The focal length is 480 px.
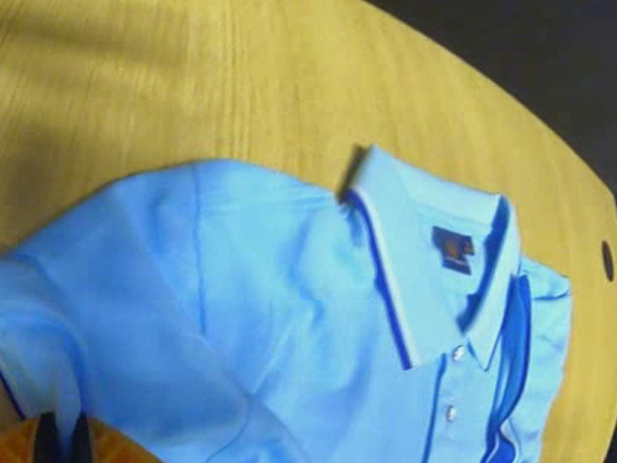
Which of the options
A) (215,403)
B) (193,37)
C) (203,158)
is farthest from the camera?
(193,37)

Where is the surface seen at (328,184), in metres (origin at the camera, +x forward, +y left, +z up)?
(0.249, -0.011, 0.027)

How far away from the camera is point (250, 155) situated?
22.4 centimetres

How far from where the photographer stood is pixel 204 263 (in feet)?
0.602

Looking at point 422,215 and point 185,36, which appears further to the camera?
point 422,215

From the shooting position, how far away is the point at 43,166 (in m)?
0.159

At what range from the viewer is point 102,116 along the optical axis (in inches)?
7.16

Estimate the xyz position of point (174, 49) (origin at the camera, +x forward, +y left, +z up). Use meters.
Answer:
(0.221, 0.061, 0.107)

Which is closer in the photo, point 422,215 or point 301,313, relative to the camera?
point 301,313

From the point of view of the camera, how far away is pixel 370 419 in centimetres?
21.9

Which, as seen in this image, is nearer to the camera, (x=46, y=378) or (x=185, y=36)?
(x=46, y=378)

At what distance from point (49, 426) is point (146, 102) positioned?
16.0 centimetres

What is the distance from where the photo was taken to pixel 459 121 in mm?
369

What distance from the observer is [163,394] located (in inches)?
5.97

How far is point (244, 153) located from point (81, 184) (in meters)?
0.083

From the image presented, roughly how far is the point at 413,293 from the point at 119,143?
169 mm

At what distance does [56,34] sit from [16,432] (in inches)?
7.81

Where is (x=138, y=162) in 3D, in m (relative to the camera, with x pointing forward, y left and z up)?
(0.185, 0.069, 0.033)

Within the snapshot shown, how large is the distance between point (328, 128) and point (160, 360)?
172 millimetres

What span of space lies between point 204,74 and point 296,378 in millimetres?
170

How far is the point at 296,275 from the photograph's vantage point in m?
0.211

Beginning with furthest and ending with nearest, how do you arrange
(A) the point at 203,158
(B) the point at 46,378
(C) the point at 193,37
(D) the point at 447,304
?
(D) the point at 447,304 > (C) the point at 193,37 > (A) the point at 203,158 > (B) the point at 46,378

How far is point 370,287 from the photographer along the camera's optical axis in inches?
9.46
